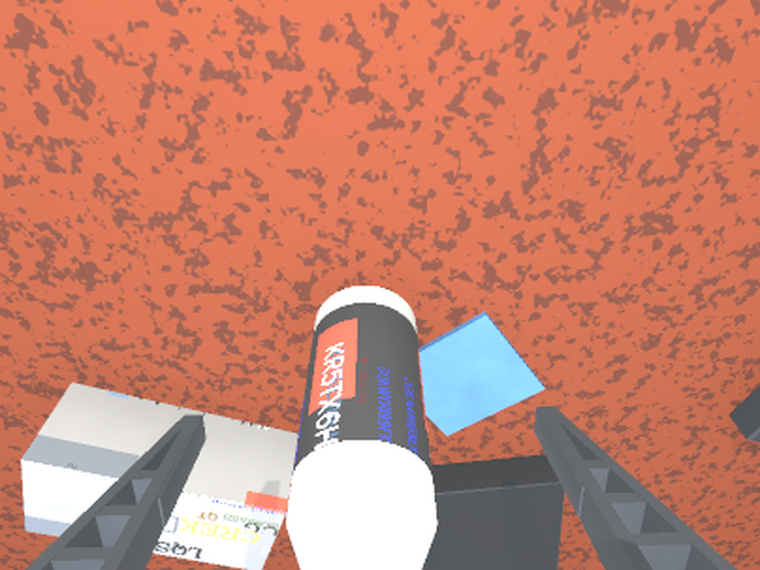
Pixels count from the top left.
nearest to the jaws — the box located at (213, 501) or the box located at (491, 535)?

the box located at (213, 501)

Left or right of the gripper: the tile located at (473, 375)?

right

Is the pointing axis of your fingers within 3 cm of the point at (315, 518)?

no

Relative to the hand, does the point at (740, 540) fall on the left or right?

right

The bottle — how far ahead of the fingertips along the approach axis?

~1.5 cm

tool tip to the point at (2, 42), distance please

~20.8 cm

